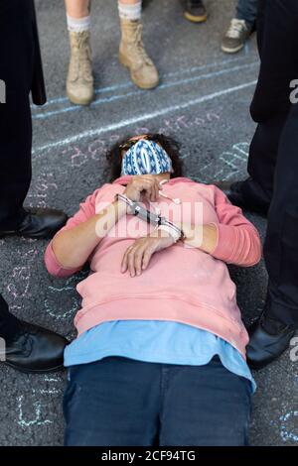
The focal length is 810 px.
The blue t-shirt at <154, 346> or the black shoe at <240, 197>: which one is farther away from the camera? The black shoe is deeper.
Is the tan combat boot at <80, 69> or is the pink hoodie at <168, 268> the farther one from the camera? Looks like the tan combat boot.
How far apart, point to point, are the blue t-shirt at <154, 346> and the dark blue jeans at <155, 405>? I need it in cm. It's about 13cm.
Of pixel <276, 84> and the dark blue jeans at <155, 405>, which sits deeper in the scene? Pixel <276, 84> lies farther out.
